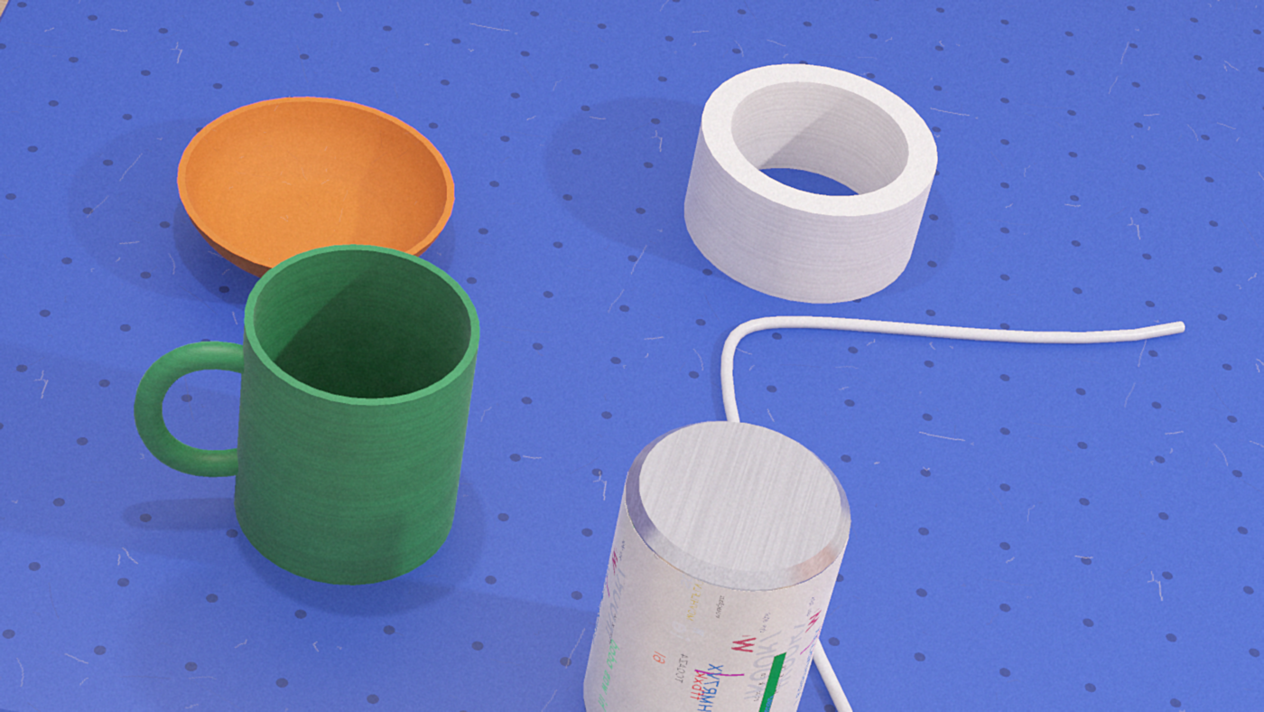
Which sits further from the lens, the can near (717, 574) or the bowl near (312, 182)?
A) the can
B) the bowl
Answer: B)
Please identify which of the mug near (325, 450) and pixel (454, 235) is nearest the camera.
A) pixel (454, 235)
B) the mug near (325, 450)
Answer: B)
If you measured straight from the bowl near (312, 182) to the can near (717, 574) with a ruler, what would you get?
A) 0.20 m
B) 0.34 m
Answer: B)
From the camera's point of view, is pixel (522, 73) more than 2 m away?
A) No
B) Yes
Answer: A)
